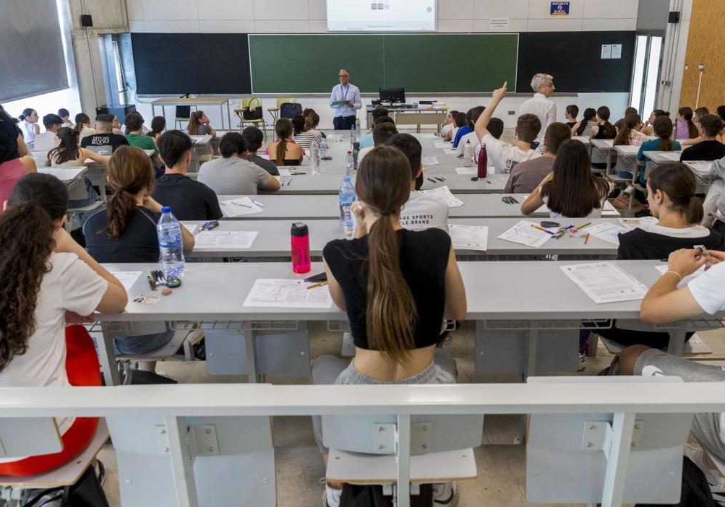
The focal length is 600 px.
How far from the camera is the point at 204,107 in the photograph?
11.9 meters

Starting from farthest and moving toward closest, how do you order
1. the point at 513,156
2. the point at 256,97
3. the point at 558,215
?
the point at 256,97
the point at 513,156
the point at 558,215

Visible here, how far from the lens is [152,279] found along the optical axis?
262 cm

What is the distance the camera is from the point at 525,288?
2.54 meters

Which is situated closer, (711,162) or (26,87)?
(711,162)

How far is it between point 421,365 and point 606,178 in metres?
5.57

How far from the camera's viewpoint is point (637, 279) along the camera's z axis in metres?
2.57

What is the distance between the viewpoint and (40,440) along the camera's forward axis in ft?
4.90

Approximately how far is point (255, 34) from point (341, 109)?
3305mm

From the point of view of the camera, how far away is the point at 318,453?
2.75 m

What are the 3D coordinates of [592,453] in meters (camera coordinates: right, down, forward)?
(0.57, 0.50, 1.49)

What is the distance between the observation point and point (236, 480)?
1.53 metres

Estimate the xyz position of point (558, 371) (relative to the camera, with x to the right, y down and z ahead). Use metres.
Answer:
(0.98, 0.59, 3.00)

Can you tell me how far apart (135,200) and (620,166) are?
19.3 feet

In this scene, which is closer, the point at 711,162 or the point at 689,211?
the point at 689,211

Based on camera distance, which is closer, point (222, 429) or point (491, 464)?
point (222, 429)

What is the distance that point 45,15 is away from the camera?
892cm

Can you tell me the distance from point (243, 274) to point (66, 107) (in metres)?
8.64

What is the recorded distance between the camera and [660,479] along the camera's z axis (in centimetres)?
151

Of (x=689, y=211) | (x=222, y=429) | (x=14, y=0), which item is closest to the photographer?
(x=222, y=429)

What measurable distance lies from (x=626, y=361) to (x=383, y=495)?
1387mm

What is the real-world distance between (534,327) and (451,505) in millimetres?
797

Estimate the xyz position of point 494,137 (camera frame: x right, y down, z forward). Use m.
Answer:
(1.22, -1.08, 5.51)
